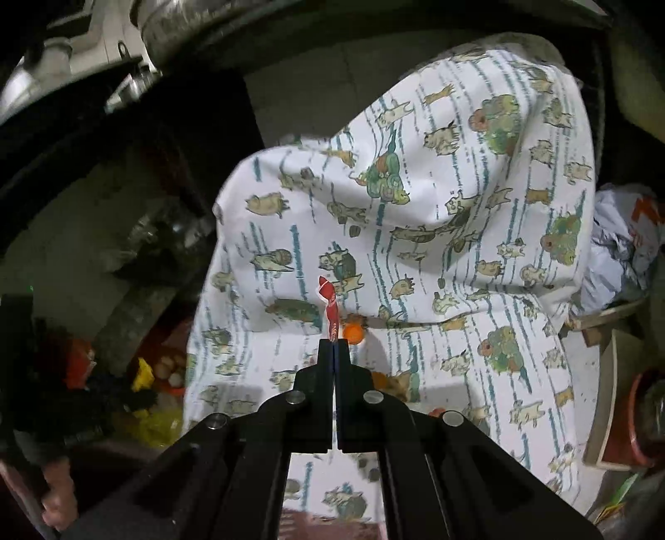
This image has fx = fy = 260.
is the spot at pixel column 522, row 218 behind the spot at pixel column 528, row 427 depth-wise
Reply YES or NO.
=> YES
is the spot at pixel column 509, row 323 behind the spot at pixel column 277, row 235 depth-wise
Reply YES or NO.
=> YES
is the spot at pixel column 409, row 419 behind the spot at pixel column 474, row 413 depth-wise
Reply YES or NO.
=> NO
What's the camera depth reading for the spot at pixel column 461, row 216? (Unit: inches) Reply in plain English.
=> Around 9.6 inches.
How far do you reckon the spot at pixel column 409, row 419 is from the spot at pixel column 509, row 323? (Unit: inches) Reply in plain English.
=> 13.5 inches
